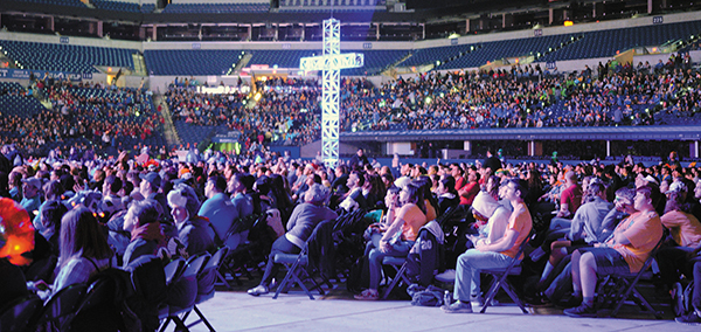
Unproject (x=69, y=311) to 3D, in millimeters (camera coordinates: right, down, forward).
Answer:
(-1503, 778, 3414)

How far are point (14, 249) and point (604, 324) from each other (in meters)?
4.83

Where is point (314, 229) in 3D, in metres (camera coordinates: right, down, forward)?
(-0.38, 0.68, 6.78)

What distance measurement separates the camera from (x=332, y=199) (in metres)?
10.2

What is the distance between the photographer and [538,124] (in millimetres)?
26281

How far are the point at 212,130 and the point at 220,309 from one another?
105 ft

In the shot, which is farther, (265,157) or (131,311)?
(265,157)

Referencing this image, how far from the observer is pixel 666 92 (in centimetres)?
2448

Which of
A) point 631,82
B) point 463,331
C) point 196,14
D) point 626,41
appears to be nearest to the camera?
point 463,331

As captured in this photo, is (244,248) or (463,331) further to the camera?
(244,248)

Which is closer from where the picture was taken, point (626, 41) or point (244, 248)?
point (244, 248)

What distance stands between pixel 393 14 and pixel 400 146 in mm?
20660

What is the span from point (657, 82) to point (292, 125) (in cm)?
1944

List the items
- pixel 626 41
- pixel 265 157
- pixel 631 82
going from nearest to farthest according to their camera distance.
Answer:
pixel 265 157 → pixel 631 82 → pixel 626 41

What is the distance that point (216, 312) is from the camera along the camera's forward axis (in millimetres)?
6145

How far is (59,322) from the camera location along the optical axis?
3.51 meters

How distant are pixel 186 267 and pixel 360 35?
46.0 meters

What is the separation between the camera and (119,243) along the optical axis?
6.09m

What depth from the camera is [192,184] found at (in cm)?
1012

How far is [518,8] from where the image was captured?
45.4 m

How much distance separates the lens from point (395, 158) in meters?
20.3

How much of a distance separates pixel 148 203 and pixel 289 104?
36.2 meters

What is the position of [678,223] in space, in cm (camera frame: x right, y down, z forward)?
(336, 59, 654)
